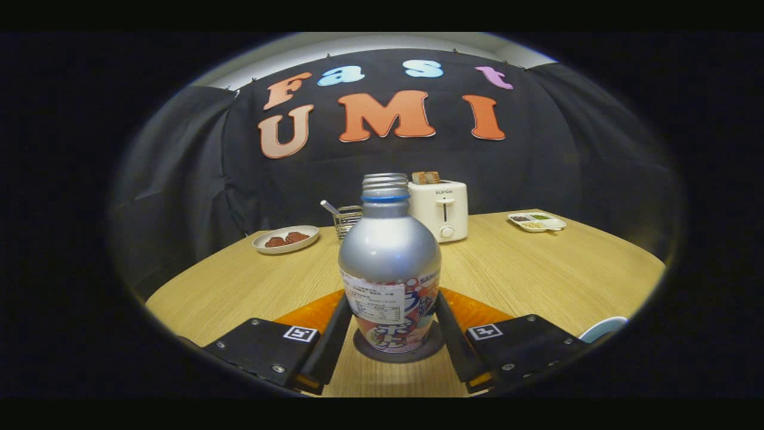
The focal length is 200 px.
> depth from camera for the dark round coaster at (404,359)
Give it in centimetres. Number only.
12.4
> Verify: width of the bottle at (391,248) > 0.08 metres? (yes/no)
No
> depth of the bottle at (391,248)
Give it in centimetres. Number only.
9.6
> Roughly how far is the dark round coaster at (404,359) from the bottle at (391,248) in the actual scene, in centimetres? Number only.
11.9
